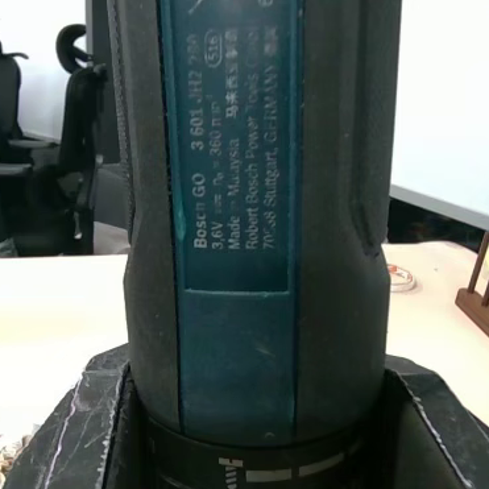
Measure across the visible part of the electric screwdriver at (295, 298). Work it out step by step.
Physical size ≈ 3.5 cm
Opposite edges: (125, 298), (388, 298)
Apparent size = 388 - 125 = 263 px
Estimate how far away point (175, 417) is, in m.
0.069
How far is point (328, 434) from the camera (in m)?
0.069
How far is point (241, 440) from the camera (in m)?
0.067
